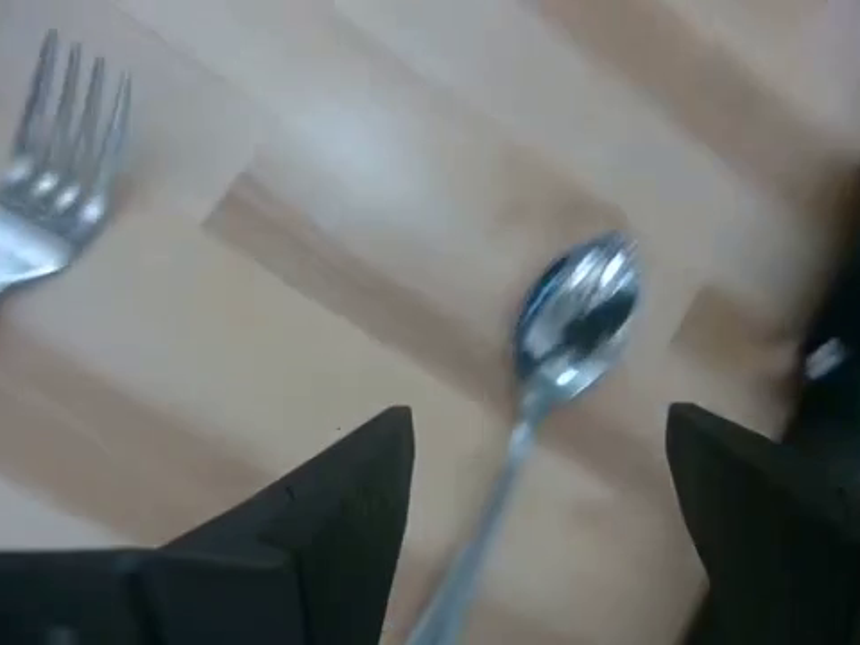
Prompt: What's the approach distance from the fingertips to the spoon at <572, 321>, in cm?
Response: 9.5 centimetres

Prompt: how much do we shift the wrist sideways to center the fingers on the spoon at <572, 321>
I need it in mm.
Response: right 20 millimetres

